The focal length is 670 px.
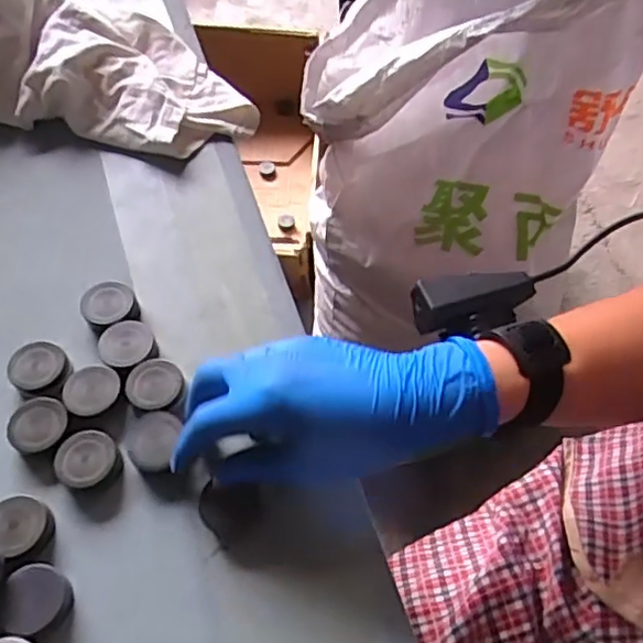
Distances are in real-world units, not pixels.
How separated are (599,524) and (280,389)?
0.740 ft

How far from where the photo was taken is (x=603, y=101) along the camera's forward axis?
634 mm

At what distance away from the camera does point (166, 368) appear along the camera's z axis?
0.417 metres

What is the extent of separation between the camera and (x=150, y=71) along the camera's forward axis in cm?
56.5

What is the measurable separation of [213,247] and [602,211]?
1.130 metres

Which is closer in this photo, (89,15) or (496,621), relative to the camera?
(496,621)

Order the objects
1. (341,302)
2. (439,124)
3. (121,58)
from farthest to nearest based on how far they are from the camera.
(341,302) → (439,124) → (121,58)

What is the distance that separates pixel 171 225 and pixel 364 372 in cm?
22.1

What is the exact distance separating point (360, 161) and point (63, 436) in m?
0.481

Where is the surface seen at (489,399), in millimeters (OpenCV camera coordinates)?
(88, 40, 340)

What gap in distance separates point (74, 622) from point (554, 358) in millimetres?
286

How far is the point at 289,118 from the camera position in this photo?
5.172 ft

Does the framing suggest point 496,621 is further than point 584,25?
No

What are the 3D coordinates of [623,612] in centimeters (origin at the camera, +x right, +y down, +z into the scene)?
(16.5, 15.9, 35.0)

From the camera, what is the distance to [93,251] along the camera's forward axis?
1.617ft

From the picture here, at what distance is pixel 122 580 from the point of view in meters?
0.367

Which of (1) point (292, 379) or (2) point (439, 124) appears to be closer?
(1) point (292, 379)

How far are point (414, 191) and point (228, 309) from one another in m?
0.432

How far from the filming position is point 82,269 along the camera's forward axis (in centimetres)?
48.4

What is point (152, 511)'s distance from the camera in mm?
382

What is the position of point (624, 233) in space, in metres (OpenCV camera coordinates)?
(0.637, -0.184, 1.346)

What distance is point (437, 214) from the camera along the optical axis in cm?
75.9

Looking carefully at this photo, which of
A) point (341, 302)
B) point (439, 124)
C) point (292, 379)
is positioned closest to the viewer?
point (292, 379)
